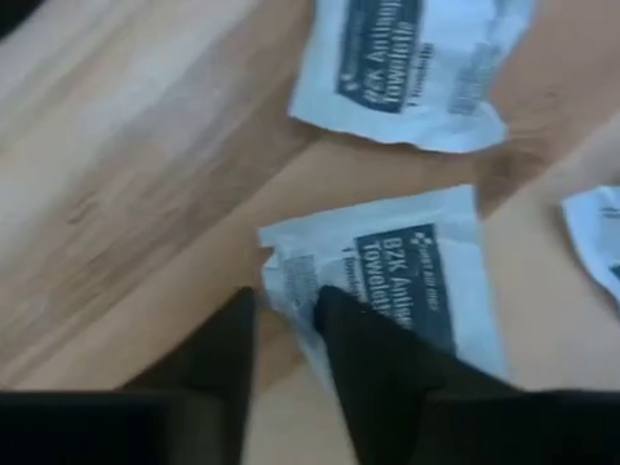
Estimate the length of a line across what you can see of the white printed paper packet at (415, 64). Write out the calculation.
Actual span ≈ 4.0 cm
Opposite edges: (306, 47), (494, 77)
Span in pixels = √((494 − 306)² + (77 − 47)²) = 190 px
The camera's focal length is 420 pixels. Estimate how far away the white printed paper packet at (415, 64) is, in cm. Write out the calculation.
Distance = focal length × actual span / span in pixels = 420 × 4.0 / 190 = 8.8 cm
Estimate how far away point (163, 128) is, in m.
0.09
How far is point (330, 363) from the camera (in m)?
0.10
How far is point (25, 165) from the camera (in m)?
0.09
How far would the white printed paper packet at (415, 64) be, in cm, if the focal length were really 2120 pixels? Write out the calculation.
Distance = focal length × actual span / span in pixels = 2120 × 4.0 / 190 = 44.6 cm
